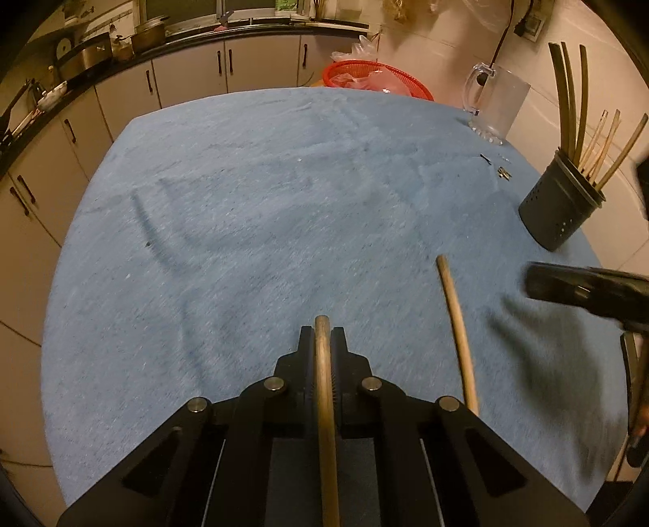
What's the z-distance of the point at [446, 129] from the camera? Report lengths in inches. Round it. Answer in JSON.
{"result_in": 12}
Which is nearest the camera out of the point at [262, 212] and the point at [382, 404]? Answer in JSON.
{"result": "point at [382, 404]"}
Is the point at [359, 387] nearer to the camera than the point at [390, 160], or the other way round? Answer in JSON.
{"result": "point at [359, 387]"}
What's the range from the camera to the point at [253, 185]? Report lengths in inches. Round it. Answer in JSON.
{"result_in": 7}
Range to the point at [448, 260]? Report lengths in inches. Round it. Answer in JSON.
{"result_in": 6}
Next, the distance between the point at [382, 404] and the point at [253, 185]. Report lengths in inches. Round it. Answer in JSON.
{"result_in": 7}
